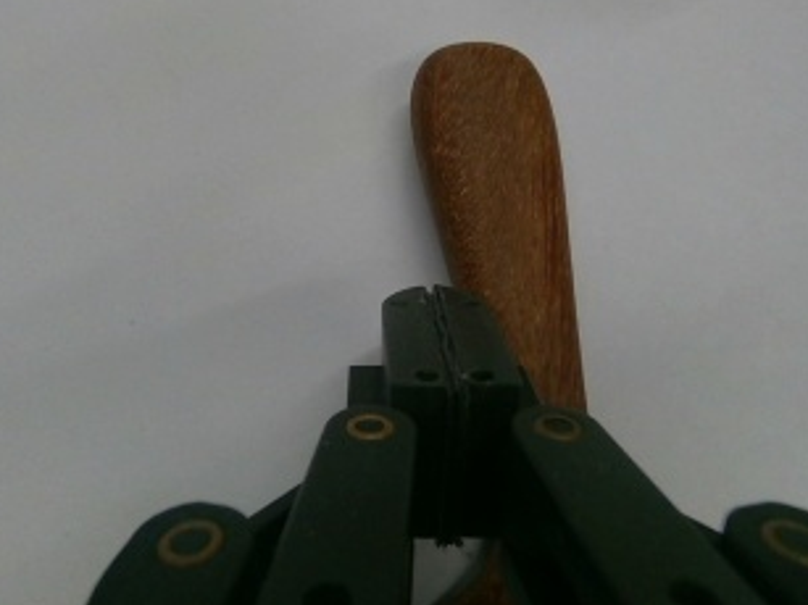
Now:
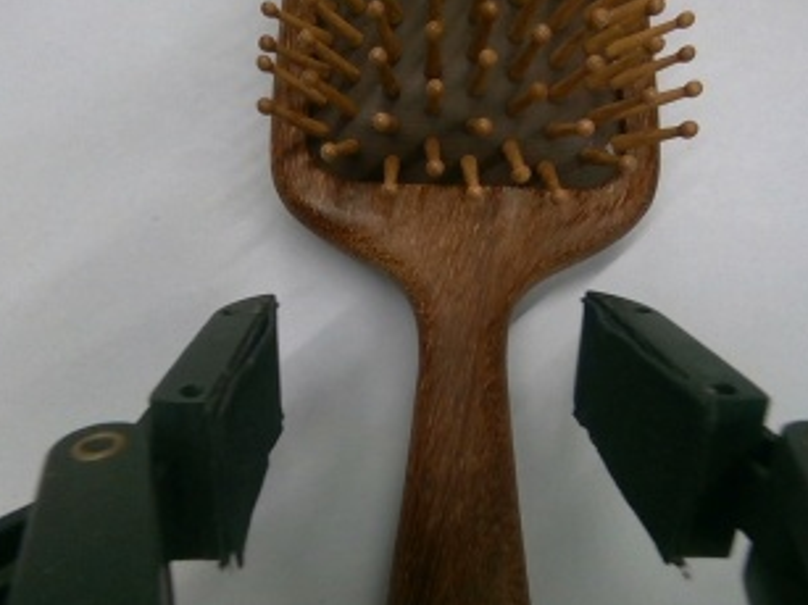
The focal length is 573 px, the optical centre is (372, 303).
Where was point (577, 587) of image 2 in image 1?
out of view
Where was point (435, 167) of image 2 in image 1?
moved
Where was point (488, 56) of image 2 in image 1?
moved
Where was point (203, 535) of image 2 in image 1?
on the gripper
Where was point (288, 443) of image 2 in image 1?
out of view
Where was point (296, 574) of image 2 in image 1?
out of view
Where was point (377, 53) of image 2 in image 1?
moved
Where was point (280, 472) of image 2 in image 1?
out of view
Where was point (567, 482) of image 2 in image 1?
out of view
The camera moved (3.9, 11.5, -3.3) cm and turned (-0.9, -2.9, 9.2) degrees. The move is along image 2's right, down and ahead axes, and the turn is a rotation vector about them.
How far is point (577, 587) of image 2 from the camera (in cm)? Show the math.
Same point in image 1: out of view, so can't triangulate
Depth by eye ~ 11.3 cm
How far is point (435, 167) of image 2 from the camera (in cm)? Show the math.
Same point in image 1: it moved, so can't triangulate
Depth by eye ~ 8.7 cm
